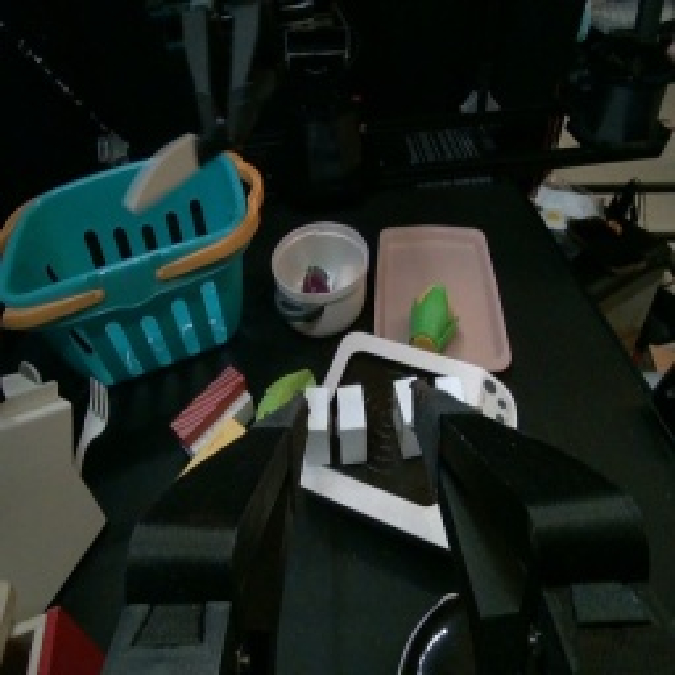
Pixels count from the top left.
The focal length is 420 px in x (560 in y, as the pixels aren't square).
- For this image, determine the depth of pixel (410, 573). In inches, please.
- 11.2 in
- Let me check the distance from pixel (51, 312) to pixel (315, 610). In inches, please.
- 10.2 in
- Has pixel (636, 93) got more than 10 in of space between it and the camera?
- yes
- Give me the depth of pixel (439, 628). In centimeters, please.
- 25.1 cm
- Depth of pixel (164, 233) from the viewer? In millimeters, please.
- 475 mm
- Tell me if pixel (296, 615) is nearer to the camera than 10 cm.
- no
